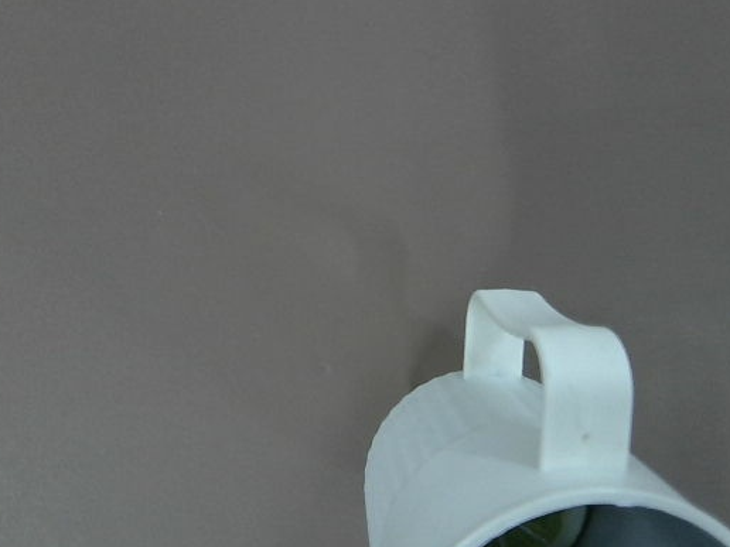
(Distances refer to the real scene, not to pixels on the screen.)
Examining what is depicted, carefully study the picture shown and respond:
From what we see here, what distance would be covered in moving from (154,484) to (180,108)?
0.451 feet

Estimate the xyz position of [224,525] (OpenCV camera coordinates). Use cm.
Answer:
(-5.4, 9.6, 25.0)

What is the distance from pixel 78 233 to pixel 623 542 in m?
0.19

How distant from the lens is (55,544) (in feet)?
0.80

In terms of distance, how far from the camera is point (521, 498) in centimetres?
12.7

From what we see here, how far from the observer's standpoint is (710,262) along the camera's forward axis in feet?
0.83

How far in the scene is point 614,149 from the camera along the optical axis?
0.24 metres

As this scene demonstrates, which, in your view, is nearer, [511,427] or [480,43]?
[511,427]

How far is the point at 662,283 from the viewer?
0.25 metres

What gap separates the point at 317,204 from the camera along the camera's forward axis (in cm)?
23.1

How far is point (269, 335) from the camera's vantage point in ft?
0.78

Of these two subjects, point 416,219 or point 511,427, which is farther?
point 416,219

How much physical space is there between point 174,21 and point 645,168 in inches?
6.81

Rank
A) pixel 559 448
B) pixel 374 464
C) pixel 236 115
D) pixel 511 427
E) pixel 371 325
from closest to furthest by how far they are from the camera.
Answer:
pixel 559 448 → pixel 511 427 → pixel 374 464 → pixel 236 115 → pixel 371 325

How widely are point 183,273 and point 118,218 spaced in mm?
29

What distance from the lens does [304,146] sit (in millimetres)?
226

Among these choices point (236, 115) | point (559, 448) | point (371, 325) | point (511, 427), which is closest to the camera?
point (559, 448)

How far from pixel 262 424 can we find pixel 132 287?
0.07 m

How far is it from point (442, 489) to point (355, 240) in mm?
110

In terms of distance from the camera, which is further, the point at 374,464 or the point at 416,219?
the point at 416,219

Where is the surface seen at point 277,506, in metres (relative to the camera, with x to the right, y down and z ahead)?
(-0.033, 0.089, 0.251)

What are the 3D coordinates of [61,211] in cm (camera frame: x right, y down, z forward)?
(-10.3, -2.1, 22.0)

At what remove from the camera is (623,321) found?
9.99 inches
